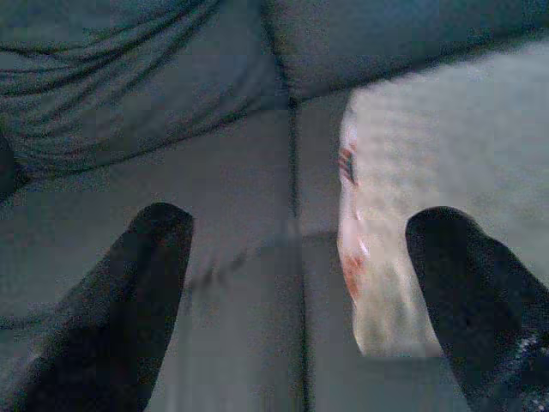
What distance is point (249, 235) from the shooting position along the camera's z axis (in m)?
0.357

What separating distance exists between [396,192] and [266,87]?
37.8 cm

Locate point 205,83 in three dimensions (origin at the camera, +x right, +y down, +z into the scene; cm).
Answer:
(-11.0, -18.6, 53.3)

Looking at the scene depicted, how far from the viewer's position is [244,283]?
31.0cm

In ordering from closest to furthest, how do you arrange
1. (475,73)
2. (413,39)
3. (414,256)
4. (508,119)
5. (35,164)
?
1. (414,256)
2. (508,119)
3. (475,73)
4. (413,39)
5. (35,164)

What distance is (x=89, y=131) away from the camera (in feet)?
1.842

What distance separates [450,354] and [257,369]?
19.0 centimetres

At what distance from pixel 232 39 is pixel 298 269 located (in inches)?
15.10

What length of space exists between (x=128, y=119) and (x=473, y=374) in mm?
580

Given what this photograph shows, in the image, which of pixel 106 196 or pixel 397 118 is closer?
pixel 397 118

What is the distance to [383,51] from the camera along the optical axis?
483 mm

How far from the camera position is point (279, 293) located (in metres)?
0.291

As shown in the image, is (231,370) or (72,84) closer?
(231,370)

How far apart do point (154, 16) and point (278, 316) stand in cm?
45.9

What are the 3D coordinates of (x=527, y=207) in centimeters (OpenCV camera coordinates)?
(13.0, 0.1, 17.9)

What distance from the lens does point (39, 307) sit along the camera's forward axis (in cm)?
38.5

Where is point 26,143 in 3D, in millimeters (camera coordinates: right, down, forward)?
(-430, -105, 591)

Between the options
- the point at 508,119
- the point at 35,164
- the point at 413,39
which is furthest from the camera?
the point at 35,164

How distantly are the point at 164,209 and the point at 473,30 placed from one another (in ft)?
1.688

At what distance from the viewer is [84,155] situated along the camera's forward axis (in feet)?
1.911

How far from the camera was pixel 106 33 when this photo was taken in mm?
499

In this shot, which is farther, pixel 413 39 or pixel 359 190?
pixel 413 39

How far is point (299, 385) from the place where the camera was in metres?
0.230
